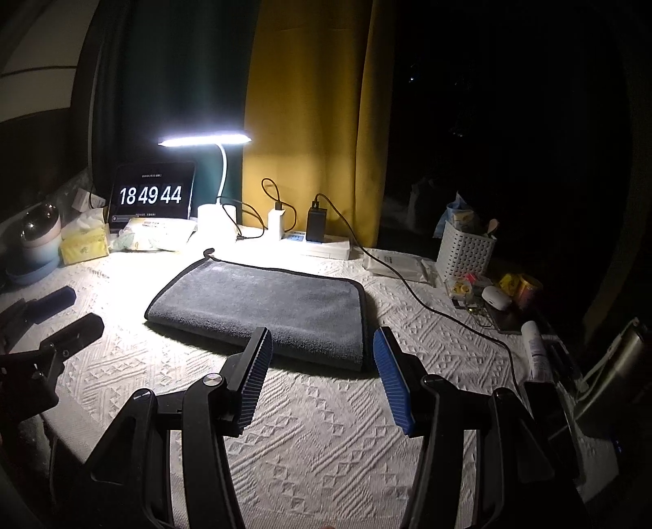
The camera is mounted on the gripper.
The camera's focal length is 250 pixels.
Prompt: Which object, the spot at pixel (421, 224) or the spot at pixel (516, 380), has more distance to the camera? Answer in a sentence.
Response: Of the spot at pixel (421, 224) and the spot at pixel (516, 380), the one with the larger depth is the spot at pixel (421, 224).

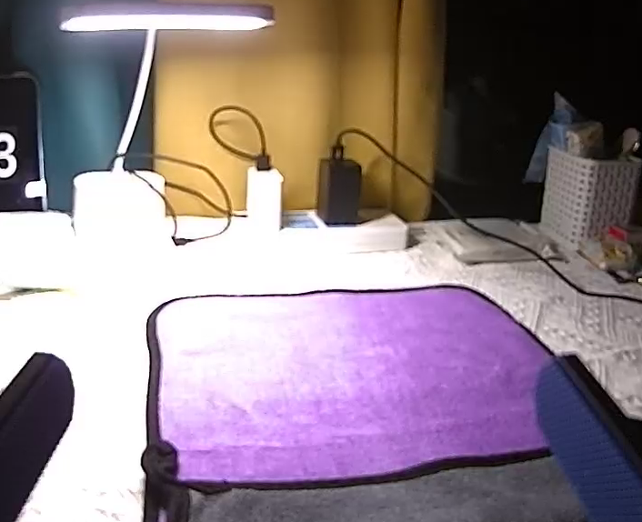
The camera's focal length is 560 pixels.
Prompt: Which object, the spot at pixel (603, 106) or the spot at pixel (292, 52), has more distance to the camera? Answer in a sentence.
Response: Of the spot at pixel (603, 106) and the spot at pixel (292, 52), the one with the larger depth is the spot at pixel (603, 106).

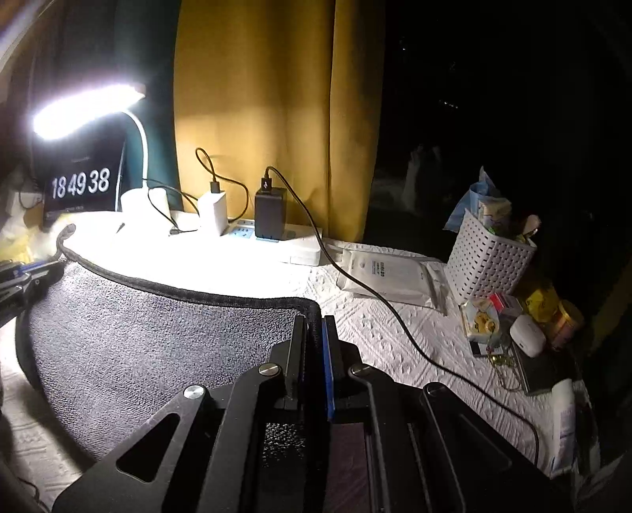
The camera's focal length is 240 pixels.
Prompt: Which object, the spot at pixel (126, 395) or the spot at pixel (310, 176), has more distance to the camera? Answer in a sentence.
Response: Of the spot at pixel (126, 395) and the spot at pixel (310, 176), the one with the larger depth is the spot at pixel (310, 176).

